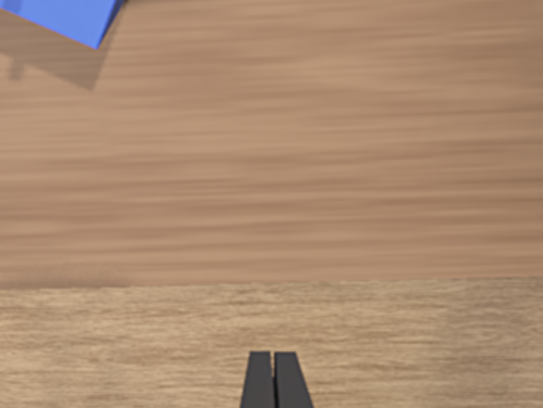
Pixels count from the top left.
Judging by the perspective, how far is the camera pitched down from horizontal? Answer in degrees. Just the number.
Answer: 56
